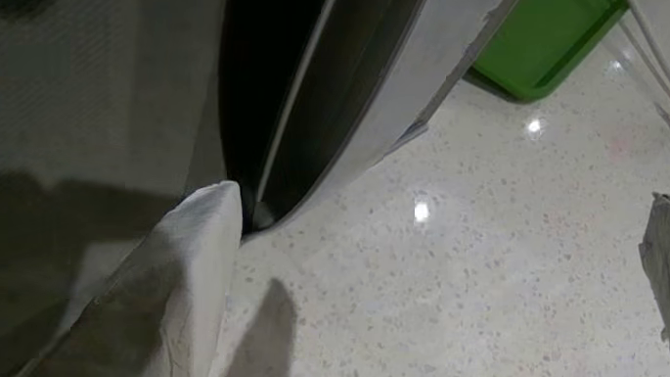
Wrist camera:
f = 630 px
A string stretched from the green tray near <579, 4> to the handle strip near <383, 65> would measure 37cm.
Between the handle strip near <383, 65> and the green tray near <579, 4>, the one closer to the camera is the handle strip.
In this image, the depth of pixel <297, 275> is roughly 29cm.
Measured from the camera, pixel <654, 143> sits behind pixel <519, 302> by 11cm.
